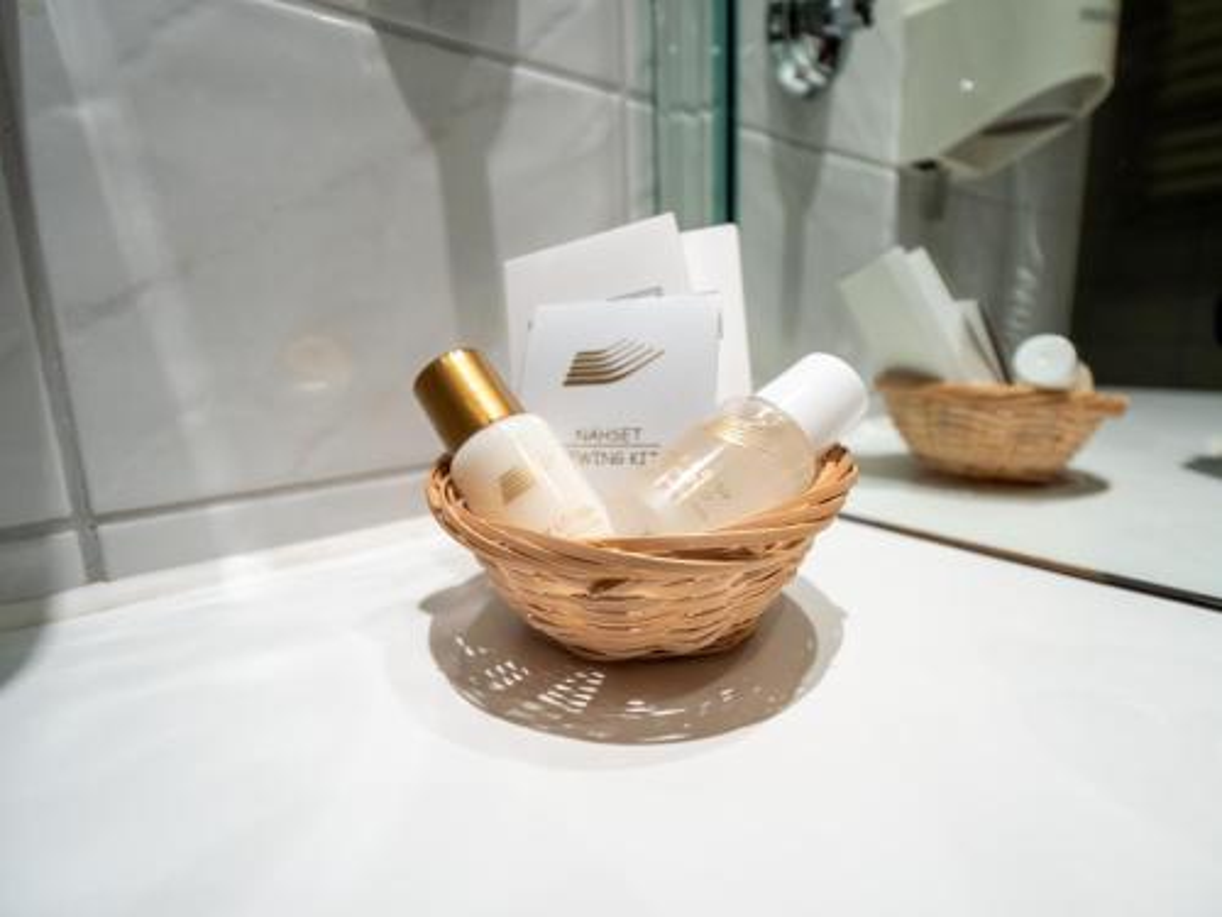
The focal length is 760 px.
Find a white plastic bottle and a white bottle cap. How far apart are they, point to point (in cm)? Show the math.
White plastic bottle: pixel (751, 451), depth ≈ 24.1 cm
White bottle cap: pixel (819, 397), depth ≈ 26.2 cm
Gap in the image plane ≈ 3.3 cm
Depth gap = 26.2 − 24.1 = 2.1 cm
Straight-line distance = √(gap in the image plane² + depth gap²) = √(3.3² + 2.1²) = 3.9 cm
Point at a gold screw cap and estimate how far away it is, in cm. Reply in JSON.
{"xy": [463, 394], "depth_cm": 25.6}
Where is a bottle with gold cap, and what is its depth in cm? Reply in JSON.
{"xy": [507, 451], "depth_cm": 24.3}
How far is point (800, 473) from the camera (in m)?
0.247
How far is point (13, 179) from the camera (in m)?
0.265
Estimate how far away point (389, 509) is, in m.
0.374
